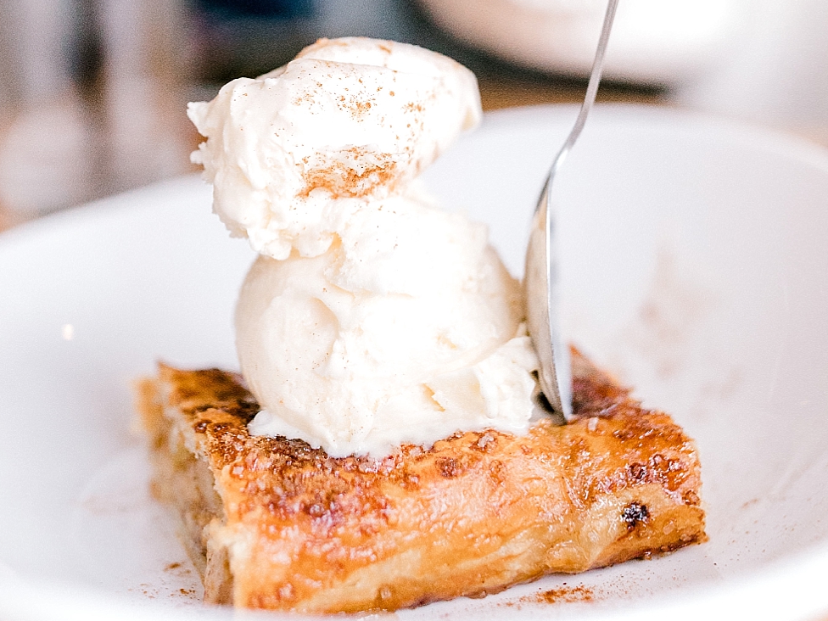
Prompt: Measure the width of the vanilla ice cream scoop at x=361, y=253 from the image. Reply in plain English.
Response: I'd put it at 46 mm.

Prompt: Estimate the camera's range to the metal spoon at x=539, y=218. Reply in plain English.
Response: 339 mm from the camera.

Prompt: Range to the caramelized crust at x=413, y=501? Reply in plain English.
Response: Maybe 308 mm.

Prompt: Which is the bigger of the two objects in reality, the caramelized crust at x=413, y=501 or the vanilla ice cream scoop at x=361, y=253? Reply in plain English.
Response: The caramelized crust wins.

